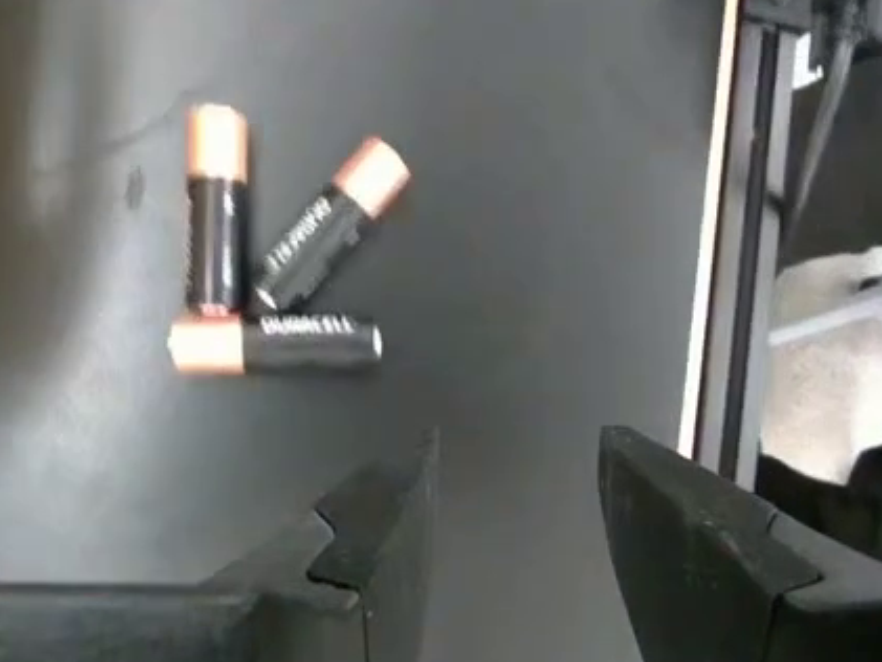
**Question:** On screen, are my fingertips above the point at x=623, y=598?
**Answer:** yes

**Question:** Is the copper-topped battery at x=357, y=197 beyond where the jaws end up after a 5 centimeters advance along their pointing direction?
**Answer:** yes

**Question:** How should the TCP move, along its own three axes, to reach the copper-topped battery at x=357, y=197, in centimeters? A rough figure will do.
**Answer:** left by 4, up by 3, forward by 8

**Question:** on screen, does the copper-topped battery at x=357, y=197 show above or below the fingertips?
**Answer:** above

